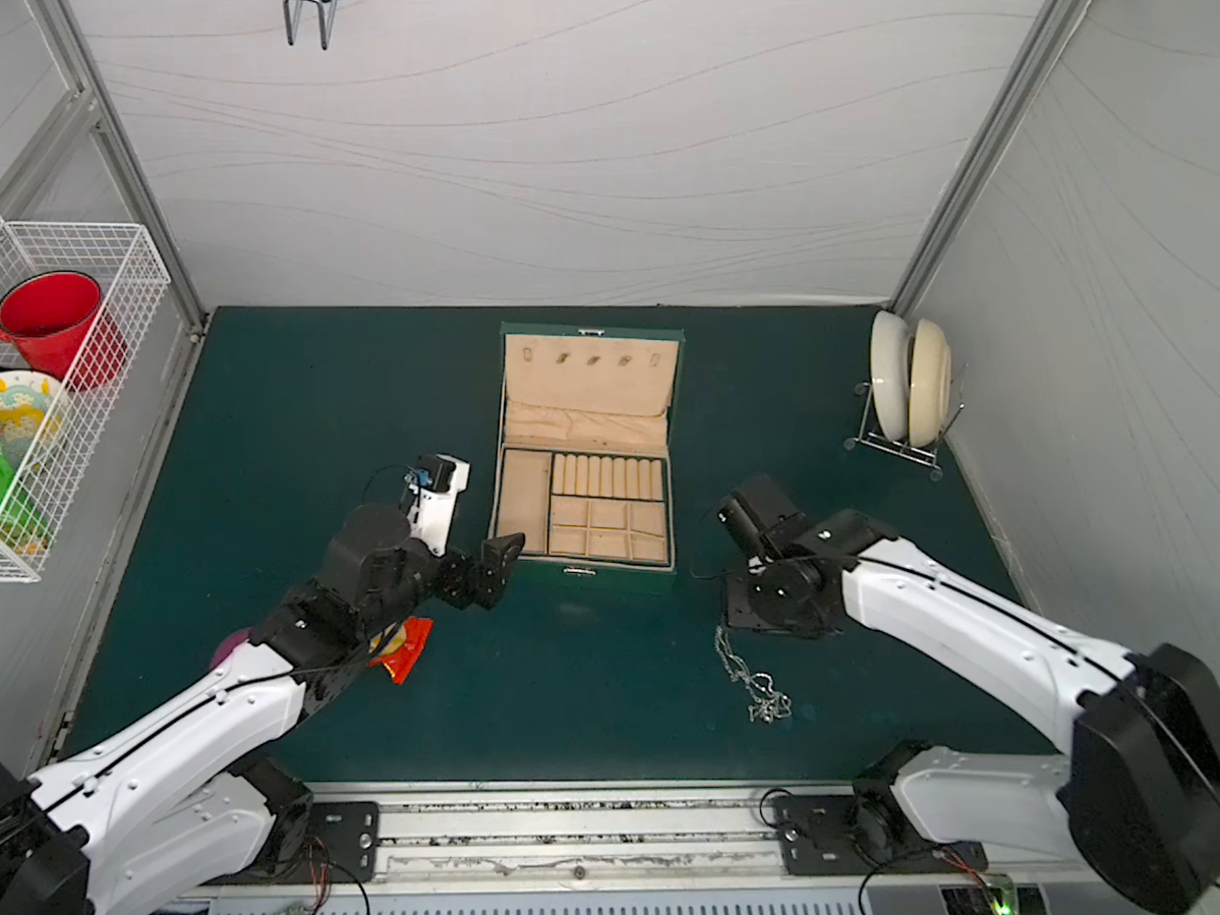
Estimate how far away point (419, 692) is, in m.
0.86
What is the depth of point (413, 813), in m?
0.78
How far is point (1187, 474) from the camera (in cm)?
74.4
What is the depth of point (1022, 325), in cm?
97.8
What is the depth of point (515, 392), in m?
0.99
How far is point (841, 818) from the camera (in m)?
0.76
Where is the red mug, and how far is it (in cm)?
(52, 322), 67.1 cm
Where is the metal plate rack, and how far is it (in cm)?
(869, 436), 104.0 cm
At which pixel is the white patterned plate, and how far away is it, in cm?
(26, 406), 68.5 cm
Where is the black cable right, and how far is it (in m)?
(874, 900), 0.723 m
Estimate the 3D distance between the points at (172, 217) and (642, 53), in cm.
72.0
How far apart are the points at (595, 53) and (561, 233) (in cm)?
28.7
